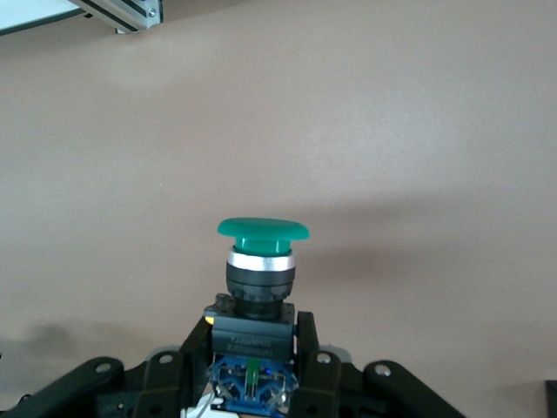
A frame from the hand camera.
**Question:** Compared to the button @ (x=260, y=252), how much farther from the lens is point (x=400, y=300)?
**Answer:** My estimate is 317 mm.

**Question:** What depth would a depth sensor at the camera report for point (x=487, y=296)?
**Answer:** Close to 429 mm.

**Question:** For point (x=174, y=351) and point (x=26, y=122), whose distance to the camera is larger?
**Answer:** Point (x=26, y=122) sits farther back.

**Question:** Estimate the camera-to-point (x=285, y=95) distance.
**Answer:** It's roughly 459 mm from the lens.

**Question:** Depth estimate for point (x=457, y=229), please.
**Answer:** 428 mm from the camera.

